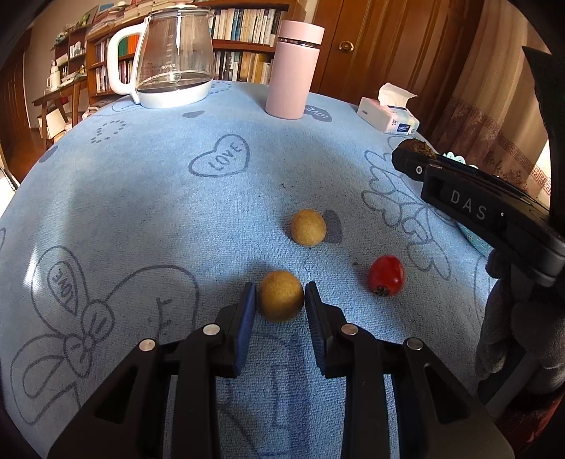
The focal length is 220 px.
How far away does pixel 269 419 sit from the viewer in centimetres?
7.9

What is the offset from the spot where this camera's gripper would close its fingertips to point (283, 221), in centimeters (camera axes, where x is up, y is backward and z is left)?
(4.3, -3.8, -0.2)

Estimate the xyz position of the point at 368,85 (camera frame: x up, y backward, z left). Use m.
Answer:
(0.780, -0.887, -0.468)

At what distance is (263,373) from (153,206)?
0.144 meters

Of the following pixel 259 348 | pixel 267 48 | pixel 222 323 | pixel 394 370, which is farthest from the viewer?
pixel 267 48

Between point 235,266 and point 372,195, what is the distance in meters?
0.164

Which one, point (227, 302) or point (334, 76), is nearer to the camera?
point (227, 302)

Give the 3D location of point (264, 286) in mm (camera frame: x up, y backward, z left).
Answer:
(-29, -114, 9)

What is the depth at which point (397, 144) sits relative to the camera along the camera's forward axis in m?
0.341

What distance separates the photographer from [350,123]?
352mm

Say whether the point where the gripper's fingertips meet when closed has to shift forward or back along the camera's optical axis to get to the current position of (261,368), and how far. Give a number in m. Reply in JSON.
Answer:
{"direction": "back", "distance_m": 0.032}

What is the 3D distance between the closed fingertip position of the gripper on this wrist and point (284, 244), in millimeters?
36

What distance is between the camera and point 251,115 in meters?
0.289

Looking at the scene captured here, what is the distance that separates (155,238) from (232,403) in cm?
11.6

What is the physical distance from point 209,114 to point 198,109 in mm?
31

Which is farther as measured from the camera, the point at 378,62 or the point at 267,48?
the point at 378,62

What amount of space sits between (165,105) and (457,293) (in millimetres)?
463

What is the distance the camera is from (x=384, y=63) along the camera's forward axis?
2.522 feet

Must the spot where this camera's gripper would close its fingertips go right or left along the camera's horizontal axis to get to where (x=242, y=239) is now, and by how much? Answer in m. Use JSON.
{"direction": "left", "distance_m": 0.027}

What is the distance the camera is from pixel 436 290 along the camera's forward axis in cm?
15.3

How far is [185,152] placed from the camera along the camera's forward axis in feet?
0.665

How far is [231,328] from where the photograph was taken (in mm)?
79

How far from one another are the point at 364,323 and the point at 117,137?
1.074ft

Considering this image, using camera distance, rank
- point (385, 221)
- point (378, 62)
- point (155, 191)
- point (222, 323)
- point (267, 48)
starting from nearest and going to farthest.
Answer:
point (222, 323) < point (155, 191) < point (385, 221) < point (267, 48) < point (378, 62)

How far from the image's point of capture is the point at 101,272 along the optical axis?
0.108 meters

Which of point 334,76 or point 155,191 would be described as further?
point 334,76

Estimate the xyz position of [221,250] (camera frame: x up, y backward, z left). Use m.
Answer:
(-0.012, -0.142, 0.040)
